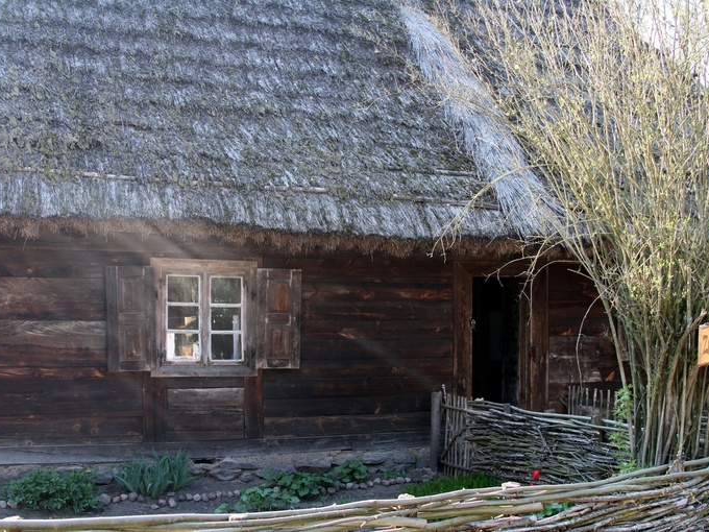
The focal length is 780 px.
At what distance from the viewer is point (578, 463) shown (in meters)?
5.45

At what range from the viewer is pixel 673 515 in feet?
12.8

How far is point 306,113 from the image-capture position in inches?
280

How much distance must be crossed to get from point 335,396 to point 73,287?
244 centimetres

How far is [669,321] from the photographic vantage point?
3.91m

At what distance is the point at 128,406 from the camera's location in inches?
254

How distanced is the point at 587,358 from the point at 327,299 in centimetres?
286

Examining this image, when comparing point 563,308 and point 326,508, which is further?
point 563,308

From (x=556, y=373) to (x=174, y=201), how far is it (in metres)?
4.27

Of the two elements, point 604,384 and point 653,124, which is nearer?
point 653,124

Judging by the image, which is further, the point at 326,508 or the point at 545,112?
the point at 545,112

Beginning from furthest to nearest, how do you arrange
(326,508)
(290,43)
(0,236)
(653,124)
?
1. (290,43)
2. (0,236)
3. (653,124)
4. (326,508)

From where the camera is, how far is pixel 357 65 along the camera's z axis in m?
7.91

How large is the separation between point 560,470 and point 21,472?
412cm

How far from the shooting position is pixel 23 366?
624 centimetres

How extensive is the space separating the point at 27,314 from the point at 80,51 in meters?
2.41

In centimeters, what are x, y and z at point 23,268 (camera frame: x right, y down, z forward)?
(-264, 2, 625)

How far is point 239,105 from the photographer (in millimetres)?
6940

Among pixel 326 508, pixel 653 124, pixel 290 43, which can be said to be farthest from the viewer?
pixel 290 43

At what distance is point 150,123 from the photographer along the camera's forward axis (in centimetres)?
646

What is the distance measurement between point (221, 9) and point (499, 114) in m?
4.15

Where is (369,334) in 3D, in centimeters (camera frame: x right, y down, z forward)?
(14, 63, 719)

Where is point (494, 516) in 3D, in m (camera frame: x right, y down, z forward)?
(0.65, 1.16, 3.60)
